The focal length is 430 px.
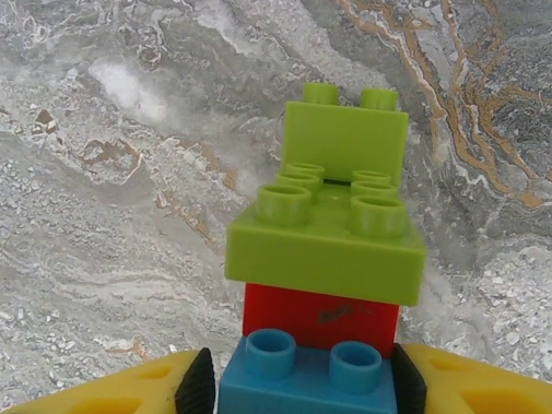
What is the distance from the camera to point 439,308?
0.14 meters

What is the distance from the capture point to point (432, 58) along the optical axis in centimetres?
13.7

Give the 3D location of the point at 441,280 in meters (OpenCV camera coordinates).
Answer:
(0.054, 0.024, 0.136)

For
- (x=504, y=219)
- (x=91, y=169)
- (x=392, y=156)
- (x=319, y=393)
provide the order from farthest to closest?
(x=91, y=169) > (x=504, y=219) > (x=392, y=156) > (x=319, y=393)

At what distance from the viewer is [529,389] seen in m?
0.07

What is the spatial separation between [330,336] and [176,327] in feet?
0.28

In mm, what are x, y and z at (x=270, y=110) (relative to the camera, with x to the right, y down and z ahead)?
(-2, -33, 145)

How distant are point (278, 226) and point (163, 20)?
11.5cm

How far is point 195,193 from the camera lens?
0.15 m

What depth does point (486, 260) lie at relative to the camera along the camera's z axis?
0.13 meters

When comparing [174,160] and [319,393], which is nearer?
[319,393]

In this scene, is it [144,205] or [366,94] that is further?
[144,205]

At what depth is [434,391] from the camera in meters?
0.07

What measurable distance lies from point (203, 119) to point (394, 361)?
10.1cm

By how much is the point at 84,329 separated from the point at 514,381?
140mm

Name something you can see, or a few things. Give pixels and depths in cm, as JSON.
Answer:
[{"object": "green block", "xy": [321, 238], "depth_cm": 6.7}]

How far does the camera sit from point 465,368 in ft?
0.25

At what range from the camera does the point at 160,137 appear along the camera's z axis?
152 millimetres
